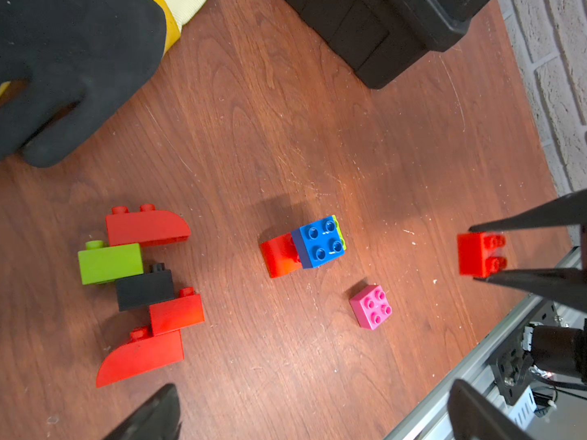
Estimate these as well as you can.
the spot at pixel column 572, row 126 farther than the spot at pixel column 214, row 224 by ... 27 cm
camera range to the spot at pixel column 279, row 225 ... 26 cm
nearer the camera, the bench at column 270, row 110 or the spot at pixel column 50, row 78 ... The spot at pixel column 50, row 78
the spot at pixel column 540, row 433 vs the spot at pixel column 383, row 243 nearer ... The spot at pixel column 383, row 243
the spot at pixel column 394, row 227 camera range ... 32 cm
